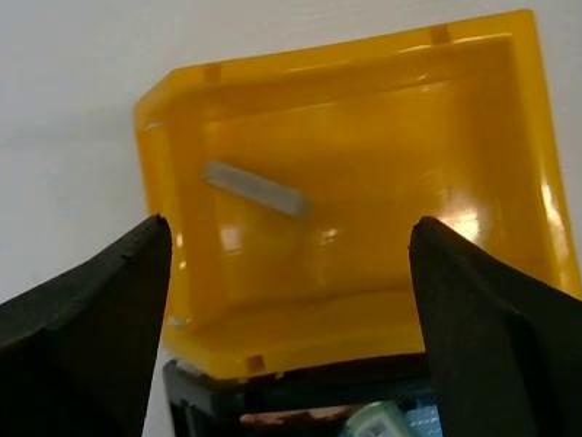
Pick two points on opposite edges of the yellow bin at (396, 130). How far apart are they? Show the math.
True size ≈ 11.7 cm
Edges: (327, 48), (379, 355)
Apparent size = √((379 - 327)² + (355 - 48)²) = 311 px
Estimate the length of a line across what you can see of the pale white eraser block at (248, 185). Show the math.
True size ≈ 5.7 cm
Edges: (204, 169), (309, 209)
Apparent size = √((309 - 204)² + (209 - 169)²) = 112 px
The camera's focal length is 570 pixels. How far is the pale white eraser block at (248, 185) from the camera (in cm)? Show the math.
Distance = focal length · true size / apparent size = 570 · 5.7 / 112 = 29.0 cm
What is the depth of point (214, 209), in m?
0.30
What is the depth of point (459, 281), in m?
0.11
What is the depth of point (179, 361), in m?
0.26
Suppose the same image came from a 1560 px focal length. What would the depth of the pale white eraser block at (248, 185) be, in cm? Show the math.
Distance = focal length · true size / apparent size = 1560 · 5.7 / 112 = 79.4 cm
